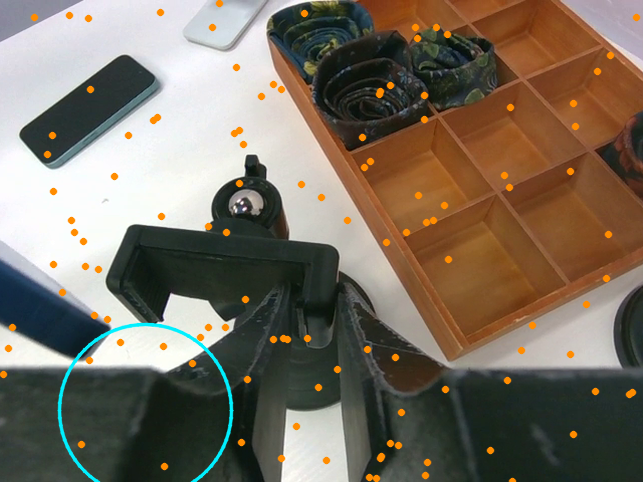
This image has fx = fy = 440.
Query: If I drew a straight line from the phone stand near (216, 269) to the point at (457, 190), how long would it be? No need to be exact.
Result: ~11 inches.
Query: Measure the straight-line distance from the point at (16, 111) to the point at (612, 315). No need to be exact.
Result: ~24 inches.
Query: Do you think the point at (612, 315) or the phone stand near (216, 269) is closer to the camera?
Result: The phone stand near (216, 269).
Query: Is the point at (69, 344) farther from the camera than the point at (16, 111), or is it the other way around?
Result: The point at (16, 111).
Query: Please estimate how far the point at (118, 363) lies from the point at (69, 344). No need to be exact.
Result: ~12 inches.
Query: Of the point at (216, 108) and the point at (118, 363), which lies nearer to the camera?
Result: The point at (118, 363).
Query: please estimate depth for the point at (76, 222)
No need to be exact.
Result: ~16 inches.
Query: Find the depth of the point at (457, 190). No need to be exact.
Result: ~15 inches.
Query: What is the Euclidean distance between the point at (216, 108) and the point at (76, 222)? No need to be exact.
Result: ~7 inches.
